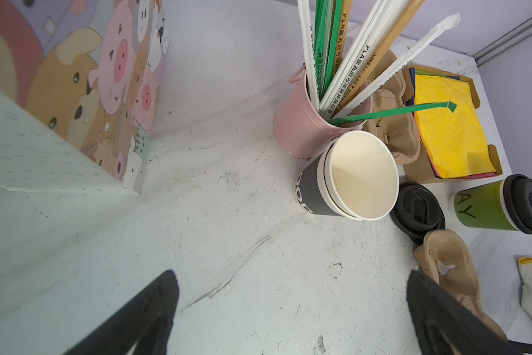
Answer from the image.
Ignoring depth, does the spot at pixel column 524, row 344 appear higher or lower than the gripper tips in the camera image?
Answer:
lower
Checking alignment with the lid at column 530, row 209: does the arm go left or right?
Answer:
right
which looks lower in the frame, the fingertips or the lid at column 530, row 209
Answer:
the fingertips
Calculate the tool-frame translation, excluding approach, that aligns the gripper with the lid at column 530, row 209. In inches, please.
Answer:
right by 14.1, then down by 5.5
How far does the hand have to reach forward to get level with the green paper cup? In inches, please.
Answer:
8.7
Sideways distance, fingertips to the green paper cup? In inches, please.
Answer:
right by 13.2
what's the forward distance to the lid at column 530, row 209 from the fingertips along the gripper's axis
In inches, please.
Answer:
8.4
